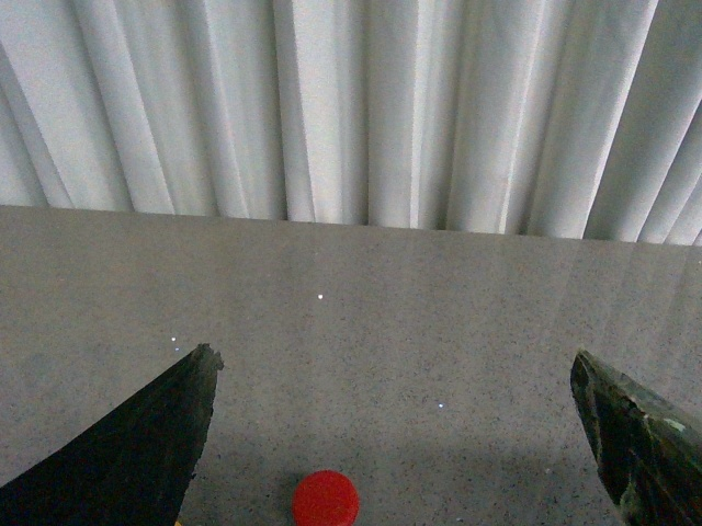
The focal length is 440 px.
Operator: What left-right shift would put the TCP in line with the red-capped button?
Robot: 0.022 meters left
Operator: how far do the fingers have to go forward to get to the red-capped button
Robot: 0.068 meters
